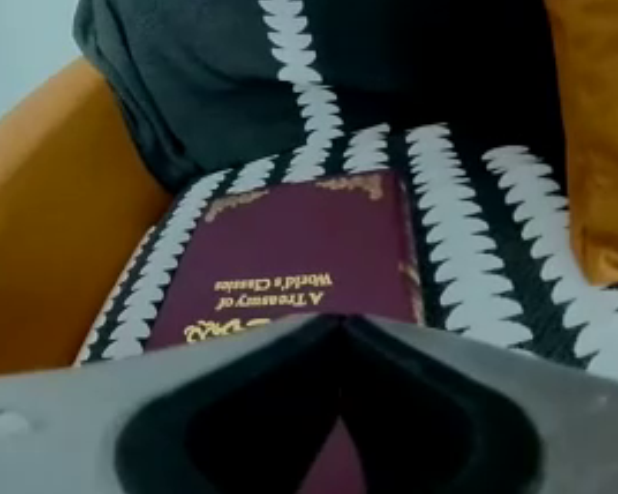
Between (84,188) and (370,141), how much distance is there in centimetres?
28.1

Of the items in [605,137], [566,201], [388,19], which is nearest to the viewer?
[605,137]

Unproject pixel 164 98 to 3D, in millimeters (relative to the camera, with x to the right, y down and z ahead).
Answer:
(-161, -153, 343)

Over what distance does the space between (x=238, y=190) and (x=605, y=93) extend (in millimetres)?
318

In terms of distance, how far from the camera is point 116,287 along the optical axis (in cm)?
31.7

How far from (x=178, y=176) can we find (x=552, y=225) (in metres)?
0.380

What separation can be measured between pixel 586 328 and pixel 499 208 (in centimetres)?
9.9

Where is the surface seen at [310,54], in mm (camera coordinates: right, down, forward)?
(-2, -179, 293)

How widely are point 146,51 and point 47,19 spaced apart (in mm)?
246

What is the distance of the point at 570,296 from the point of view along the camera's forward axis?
0.166 meters

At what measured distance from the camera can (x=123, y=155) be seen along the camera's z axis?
0.346m

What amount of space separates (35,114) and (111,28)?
0.127 meters

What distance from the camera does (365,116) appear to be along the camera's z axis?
0.338m

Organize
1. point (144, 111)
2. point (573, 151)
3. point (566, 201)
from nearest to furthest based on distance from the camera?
point (573, 151) → point (566, 201) → point (144, 111)

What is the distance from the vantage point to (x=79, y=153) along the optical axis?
0.294 metres

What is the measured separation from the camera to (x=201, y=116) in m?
0.356

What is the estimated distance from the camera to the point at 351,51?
0.936 ft

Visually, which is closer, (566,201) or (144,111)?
(566,201)

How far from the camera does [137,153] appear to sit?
0.363m

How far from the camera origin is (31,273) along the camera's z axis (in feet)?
0.819

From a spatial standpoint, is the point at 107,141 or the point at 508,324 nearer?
the point at 508,324

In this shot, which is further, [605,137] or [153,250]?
[153,250]

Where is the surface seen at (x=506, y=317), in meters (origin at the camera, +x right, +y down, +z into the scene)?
(0.104, 0.043, 0.176)
